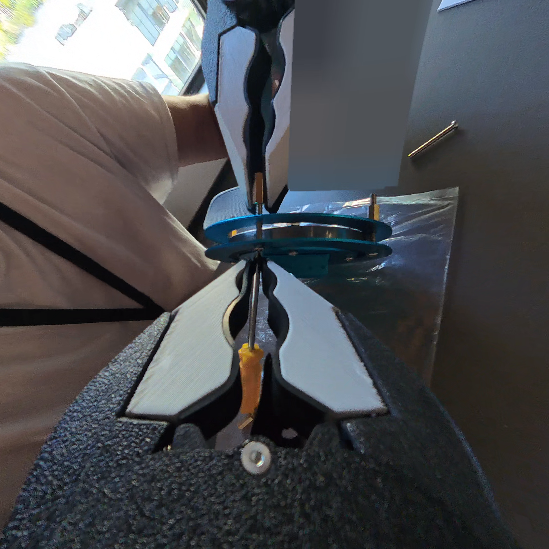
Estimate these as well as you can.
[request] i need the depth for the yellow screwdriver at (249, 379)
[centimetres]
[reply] The yellow screwdriver at (249, 379) sits about 16.2 cm away.
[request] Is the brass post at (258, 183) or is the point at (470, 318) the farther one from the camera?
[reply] The point at (470, 318).
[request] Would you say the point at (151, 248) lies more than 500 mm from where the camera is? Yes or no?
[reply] No
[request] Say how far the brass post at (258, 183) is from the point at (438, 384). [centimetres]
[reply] Straight line: 15.7 cm.
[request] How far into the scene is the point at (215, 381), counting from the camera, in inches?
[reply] It's about 2.7 in away.
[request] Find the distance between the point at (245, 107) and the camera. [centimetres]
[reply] The point at (245, 107) sits about 14.2 cm away.
